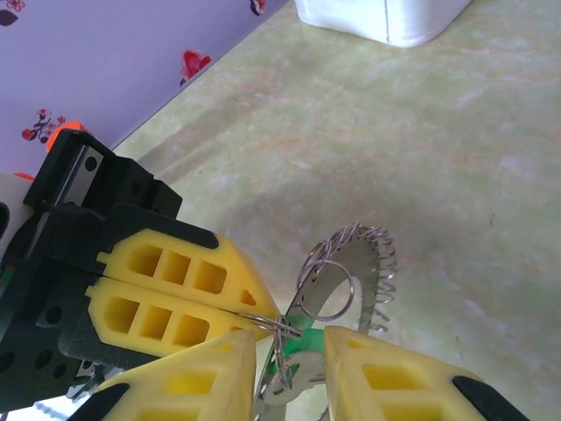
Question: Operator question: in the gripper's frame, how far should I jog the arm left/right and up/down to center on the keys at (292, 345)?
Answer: It's 0.002m right and 0.024m down.

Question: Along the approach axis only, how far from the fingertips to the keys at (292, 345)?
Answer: It's 0.023m.

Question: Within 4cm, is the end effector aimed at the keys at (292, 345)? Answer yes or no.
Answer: yes

